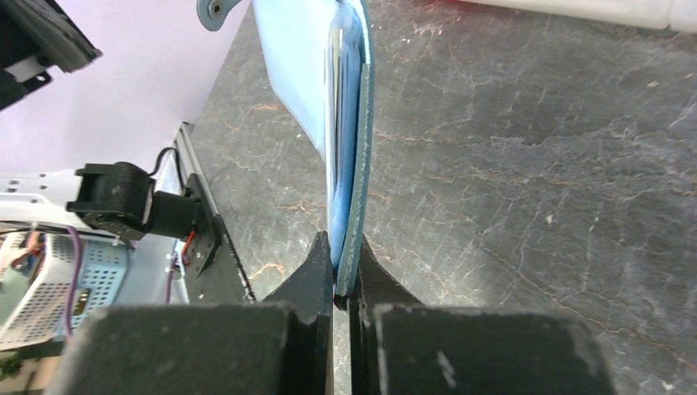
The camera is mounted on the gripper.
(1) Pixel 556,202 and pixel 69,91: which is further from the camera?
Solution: Pixel 69,91
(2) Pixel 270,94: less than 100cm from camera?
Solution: Yes
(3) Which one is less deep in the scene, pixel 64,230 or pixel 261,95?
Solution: Pixel 261,95
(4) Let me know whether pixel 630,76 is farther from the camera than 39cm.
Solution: No
